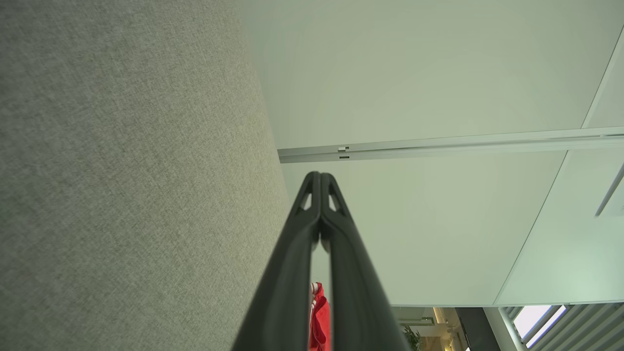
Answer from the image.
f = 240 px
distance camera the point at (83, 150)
Estimated at 113 mm.
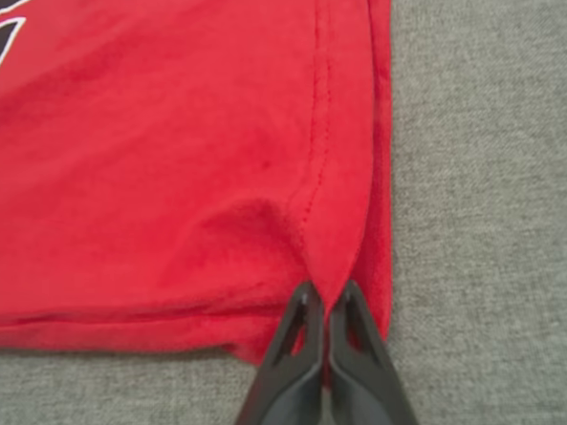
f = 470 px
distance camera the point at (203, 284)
Estimated at 110 mm.
